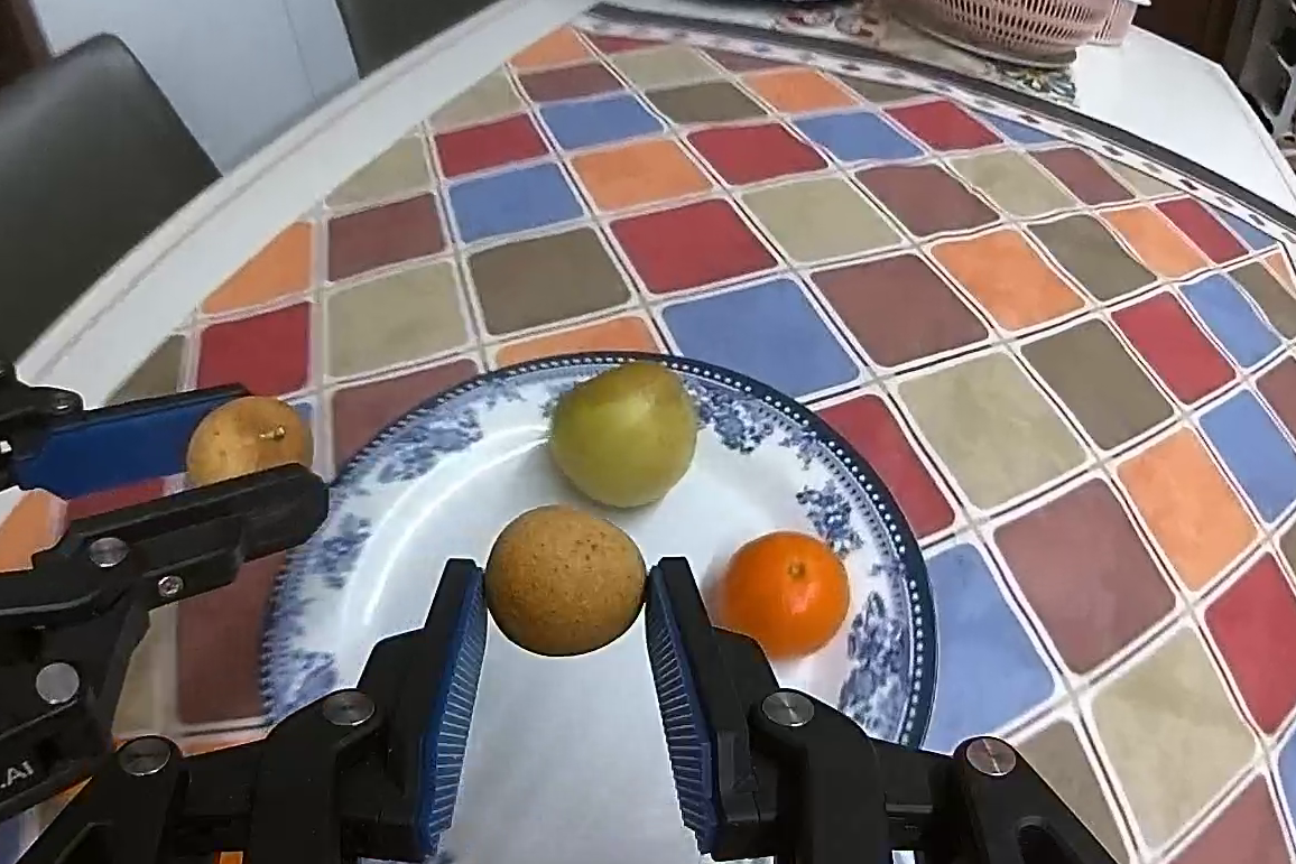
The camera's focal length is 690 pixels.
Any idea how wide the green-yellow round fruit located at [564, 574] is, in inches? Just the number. 1.1
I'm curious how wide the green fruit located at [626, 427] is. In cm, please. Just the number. 4.7
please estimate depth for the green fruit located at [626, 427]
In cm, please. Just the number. 21.7
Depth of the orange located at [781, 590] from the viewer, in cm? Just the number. 18.5
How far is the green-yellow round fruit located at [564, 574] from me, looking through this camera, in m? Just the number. 0.113
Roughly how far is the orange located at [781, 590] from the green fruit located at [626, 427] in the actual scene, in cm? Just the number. 7.0
